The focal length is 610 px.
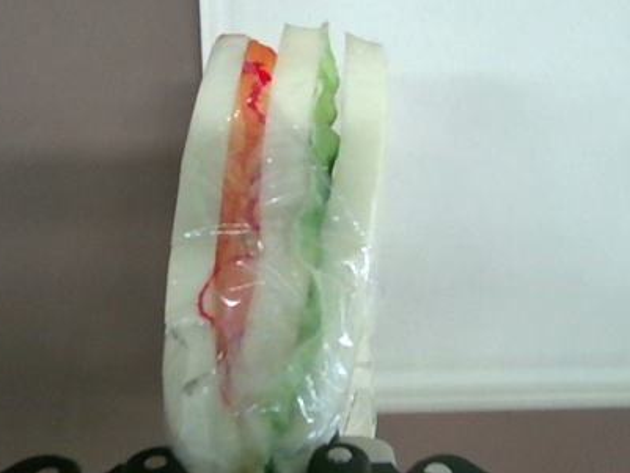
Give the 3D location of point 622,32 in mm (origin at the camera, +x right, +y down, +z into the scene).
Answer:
(133, -88, 249)

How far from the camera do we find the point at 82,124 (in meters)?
0.272

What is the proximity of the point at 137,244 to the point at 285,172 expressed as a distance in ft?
0.552

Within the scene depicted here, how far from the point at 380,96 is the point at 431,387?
18.8 cm

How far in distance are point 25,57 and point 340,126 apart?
0.181m

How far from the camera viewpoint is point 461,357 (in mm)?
294

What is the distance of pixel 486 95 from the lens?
25.9 centimetres

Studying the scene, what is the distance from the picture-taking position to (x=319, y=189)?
0.136m

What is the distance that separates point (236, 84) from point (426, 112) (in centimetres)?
13.2

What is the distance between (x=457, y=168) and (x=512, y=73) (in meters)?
0.048

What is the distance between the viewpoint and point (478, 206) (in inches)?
10.74

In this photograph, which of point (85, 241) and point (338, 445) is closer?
point (338, 445)

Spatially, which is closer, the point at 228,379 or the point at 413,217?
the point at 228,379

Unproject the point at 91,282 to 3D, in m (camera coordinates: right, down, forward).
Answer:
(-0.103, 0.021, 0.292)

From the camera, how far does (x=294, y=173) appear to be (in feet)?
0.446

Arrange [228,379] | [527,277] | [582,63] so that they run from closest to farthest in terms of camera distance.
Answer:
[228,379] < [582,63] < [527,277]

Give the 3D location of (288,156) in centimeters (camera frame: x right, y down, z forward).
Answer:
(-0.6, -1.8, 13.8)

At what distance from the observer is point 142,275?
0.952ft

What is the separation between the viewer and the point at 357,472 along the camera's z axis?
11.4 cm

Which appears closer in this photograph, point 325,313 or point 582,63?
point 325,313

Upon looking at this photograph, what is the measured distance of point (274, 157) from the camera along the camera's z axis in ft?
0.452

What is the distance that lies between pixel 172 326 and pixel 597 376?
0.799 feet

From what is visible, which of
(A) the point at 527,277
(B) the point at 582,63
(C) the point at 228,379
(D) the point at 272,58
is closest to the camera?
(C) the point at 228,379
